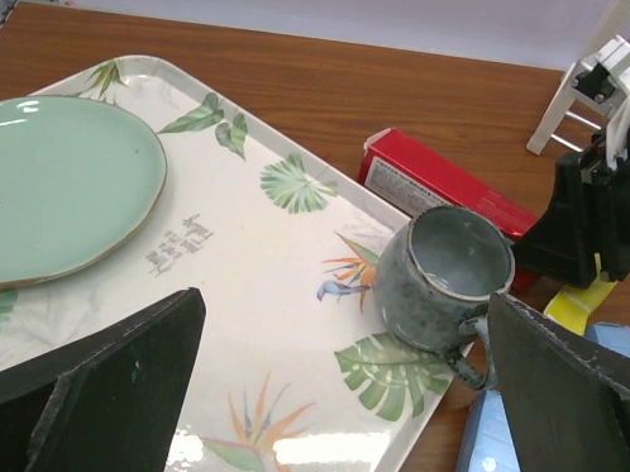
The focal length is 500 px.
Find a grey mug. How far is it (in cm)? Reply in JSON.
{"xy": [443, 266], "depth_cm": 40.4}
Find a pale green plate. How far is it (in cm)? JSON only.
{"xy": [63, 175], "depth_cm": 40.5}
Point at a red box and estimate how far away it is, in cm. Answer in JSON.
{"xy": [406, 173], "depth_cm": 43.9}
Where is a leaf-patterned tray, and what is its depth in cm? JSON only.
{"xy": [308, 408], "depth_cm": 34.0}
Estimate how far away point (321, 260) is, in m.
0.41
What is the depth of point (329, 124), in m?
0.53
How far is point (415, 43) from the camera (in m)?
0.68
